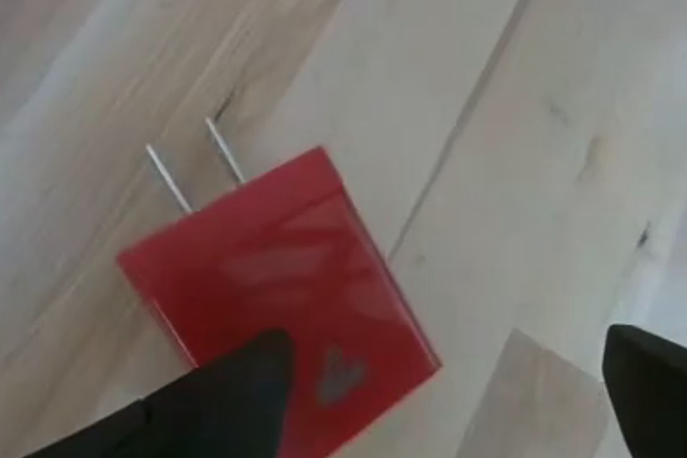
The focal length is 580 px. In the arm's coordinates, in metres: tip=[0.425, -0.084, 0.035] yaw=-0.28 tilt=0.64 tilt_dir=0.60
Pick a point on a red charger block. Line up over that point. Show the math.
Red charger block: at (267, 263)
Spot straight below the gripper: (414, 349)
Error right in the image ≈ -0.033 m
Error up in the image ≈ 0.018 m
Image right, in the arm's axes = (cos(yaw), sin(yaw)) = (cos(-0.28), sin(-0.28)) = (0.961, -0.276)
Image up, in the arm's axes = (-sin(yaw), cos(yaw)) = (0.276, 0.961)
Move = error right × image right + error up × image up = -0.033 × (0.961, -0.276) + 0.018 × (0.276, 0.961) = (-0.027, 0.026) m
Goal = tip + move = (0.425, -0.084) + (-0.027, 0.026) = (0.398, -0.058) m
Distance to move = √((-0.027)² + 0.026²) = 0.037 m
Lined up before the move (within 0.02 m)? 0.037 ≥ 0.02, so no
